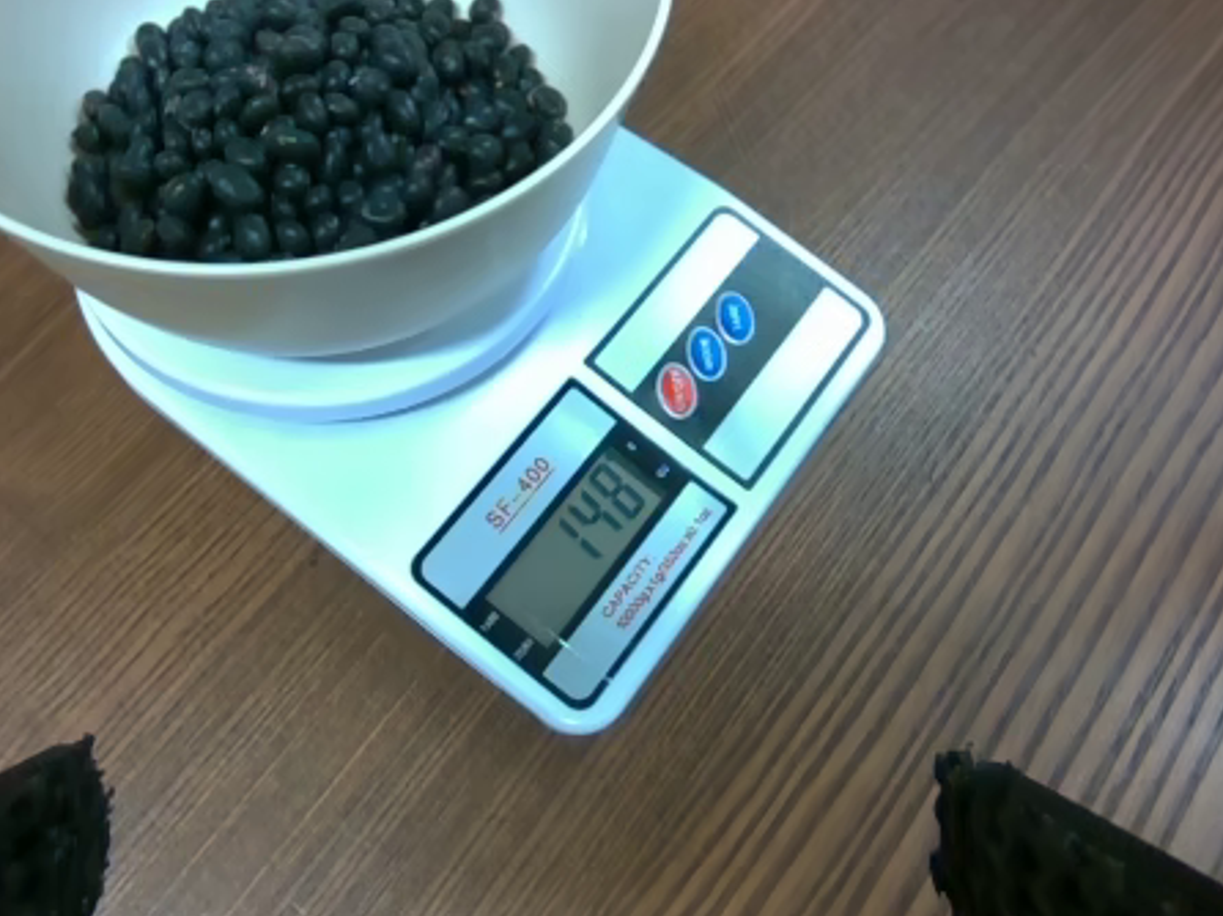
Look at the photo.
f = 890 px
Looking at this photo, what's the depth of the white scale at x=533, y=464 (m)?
approximately 0.229 meters

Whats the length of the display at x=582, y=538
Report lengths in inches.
approximately 2.0 inches

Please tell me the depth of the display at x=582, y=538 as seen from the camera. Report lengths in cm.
approximately 22.6 centimeters

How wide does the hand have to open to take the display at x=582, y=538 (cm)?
approximately 1.9 centimeters

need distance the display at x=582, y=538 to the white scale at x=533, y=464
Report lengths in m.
approximately 0.023 meters

